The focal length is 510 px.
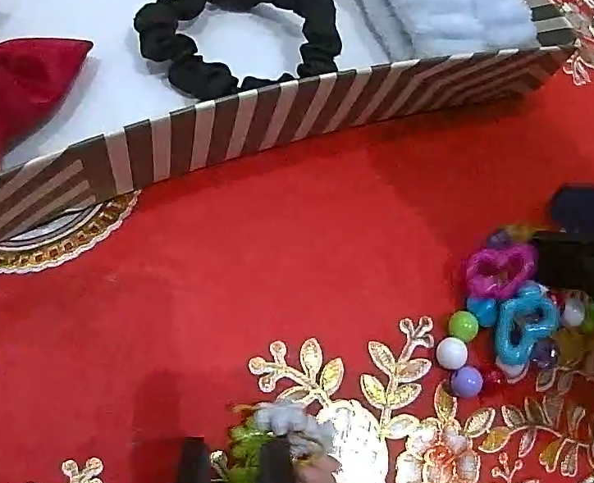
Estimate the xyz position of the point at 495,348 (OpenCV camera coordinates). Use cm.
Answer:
(6.2, 3.1, 14.6)

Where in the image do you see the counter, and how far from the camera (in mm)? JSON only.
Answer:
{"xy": [74, 342], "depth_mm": 125}

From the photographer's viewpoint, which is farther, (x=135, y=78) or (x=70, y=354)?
(x=135, y=78)

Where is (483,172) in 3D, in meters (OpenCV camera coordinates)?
(0.068, -0.027, 0.177)

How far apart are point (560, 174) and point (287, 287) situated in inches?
5.05

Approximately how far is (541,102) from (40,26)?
8.04 inches

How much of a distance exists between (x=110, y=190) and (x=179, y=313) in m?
0.039

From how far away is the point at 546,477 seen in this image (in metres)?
0.142

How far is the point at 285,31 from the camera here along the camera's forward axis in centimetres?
17.6

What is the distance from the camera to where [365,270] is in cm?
15.1

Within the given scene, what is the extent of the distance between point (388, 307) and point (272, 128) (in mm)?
62

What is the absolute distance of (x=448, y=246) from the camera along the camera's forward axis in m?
0.161

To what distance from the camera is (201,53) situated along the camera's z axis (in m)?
0.164

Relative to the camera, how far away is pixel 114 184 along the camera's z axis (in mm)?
130

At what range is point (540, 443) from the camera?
5.72 inches

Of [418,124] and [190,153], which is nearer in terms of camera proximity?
[190,153]

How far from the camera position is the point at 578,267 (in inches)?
5.26

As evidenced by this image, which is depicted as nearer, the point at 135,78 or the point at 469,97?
the point at 135,78
